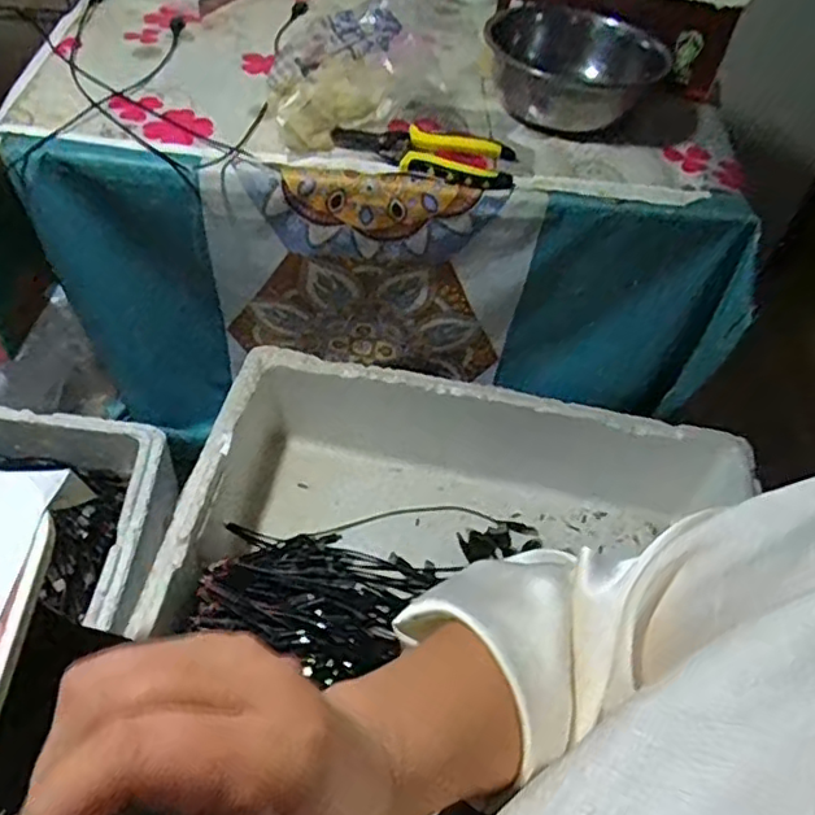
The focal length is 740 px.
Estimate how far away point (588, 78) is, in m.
0.710
